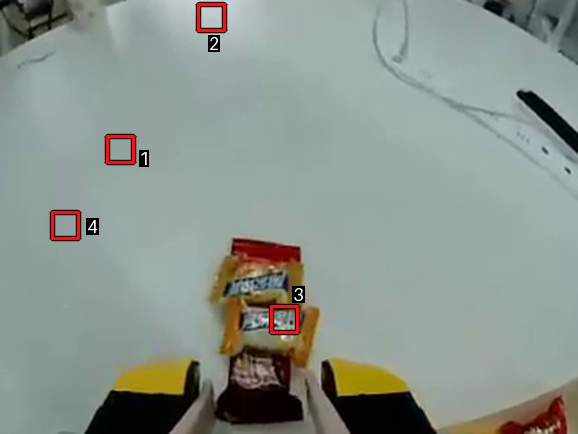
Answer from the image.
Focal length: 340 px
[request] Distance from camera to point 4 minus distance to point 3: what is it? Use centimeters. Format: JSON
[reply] {"result_cm": 4.3}
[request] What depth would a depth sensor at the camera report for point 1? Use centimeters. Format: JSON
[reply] {"result_cm": 23.0}
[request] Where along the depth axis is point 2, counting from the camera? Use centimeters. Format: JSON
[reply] {"result_cm": 40.3}
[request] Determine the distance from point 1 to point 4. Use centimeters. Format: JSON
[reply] {"result_cm": 7.6}
